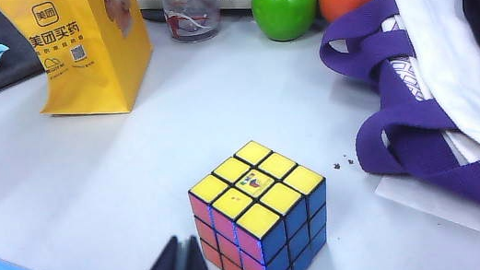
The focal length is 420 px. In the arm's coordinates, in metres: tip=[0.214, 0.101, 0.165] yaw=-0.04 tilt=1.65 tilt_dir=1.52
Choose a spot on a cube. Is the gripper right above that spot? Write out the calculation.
Cube: at (259, 218)
Going straight down, the gripper lands: below the image
Error right in the image ≈ 0.013 m
Error up in the image ≈ 0.096 m
Image right, in the arm's axes = (cos(yaw), sin(yaw)) = (cos(-0.04), sin(-0.04)) = (0.999, -0.040)
Image up, in the arm's axes = (-sin(yaw), cos(yaw)) = (0.040, 0.999)
Move = error right × image right + error up × image up = 0.013 × (0.999, -0.040) + 0.096 × (0.040, 0.999) = (0.017, 0.095) m
Target = tip + move = (0.214, 0.101) + (0.017, 0.095) = (0.231, 0.196) m
Distance to move = √(0.017² + 0.095²) = 0.097 m
Lined up (within 0.02 m)? 0.097 ≥ 0.02, so no
